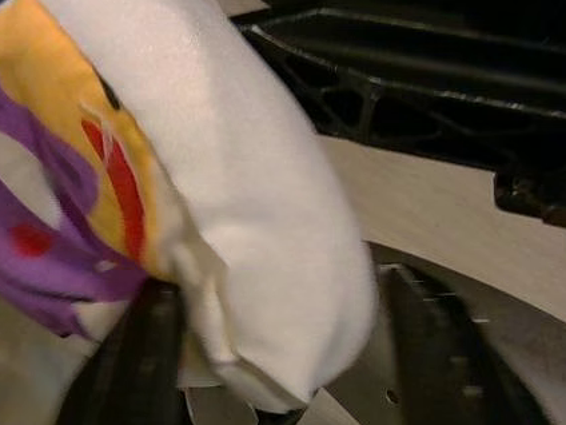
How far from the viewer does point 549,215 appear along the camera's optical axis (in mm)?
109

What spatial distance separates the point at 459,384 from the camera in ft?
0.262

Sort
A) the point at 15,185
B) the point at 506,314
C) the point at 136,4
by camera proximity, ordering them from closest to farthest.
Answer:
the point at 136,4 < the point at 15,185 < the point at 506,314

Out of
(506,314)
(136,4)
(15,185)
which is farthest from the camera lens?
(506,314)

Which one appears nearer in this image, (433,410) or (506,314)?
(433,410)

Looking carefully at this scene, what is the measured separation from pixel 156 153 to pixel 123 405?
36 mm

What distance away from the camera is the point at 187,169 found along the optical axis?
0.079 m

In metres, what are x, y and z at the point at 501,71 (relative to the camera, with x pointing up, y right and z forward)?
(0.023, 0.036, 0.093)

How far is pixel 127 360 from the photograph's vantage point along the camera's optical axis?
0.259 ft

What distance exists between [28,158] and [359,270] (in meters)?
0.061

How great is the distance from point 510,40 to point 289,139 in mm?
41

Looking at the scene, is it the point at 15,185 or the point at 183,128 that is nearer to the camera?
the point at 183,128

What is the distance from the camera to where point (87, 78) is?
0.076 metres

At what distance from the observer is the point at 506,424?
74 millimetres

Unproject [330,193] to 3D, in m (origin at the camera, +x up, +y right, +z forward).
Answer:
(0.003, 0.008, 0.091)

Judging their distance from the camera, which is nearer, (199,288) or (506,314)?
(199,288)

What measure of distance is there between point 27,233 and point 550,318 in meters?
0.213

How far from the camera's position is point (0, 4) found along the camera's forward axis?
75 millimetres

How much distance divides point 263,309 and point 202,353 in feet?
0.051

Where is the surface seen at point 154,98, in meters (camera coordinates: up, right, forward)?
(0.016, -0.018, 0.077)

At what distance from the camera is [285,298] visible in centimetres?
8.8

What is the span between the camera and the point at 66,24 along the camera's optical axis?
0.075m

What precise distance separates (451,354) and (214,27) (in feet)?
0.199
